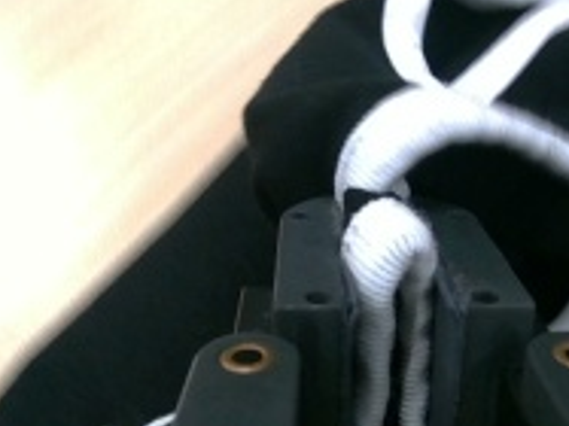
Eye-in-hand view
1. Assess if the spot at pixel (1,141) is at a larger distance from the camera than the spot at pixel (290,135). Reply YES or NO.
YES.
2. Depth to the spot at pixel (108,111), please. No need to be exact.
22 centimetres.
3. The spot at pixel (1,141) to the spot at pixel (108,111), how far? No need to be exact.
4 centimetres.
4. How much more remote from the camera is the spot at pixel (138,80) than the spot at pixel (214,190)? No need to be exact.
3 centimetres.
